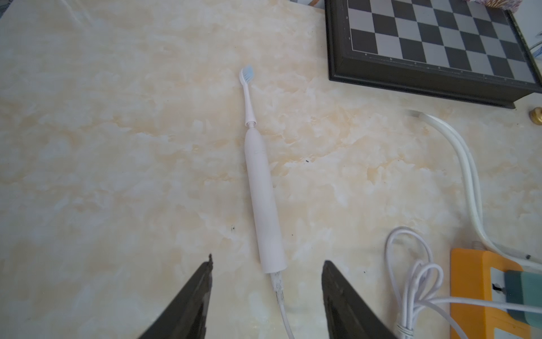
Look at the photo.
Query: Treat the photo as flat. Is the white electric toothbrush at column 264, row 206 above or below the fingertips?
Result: above
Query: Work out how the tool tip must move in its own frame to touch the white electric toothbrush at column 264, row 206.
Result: left 0.4 cm, down 3.1 cm, forward 8.8 cm
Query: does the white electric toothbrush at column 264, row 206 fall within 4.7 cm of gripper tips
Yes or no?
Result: no
